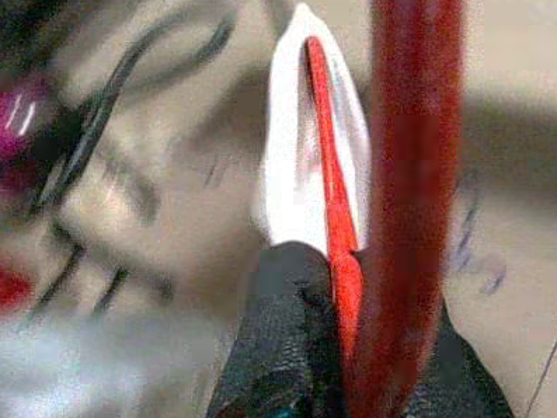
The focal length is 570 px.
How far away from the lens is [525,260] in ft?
3.073

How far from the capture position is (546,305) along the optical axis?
34.82 inches

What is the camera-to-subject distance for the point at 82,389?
36.0 cm

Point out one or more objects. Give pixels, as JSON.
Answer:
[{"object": "red hanger", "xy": [410, 101]}]

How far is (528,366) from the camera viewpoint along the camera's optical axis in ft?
2.772

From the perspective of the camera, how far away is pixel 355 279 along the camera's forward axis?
0.072m

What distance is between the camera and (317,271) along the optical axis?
76 millimetres

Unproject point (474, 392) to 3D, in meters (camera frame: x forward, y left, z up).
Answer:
(0.059, -0.021, -0.019)

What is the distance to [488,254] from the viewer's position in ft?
3.175

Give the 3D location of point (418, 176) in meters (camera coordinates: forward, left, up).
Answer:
(0.055, -0.014, 0.003)

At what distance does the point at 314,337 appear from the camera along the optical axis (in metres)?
0.064
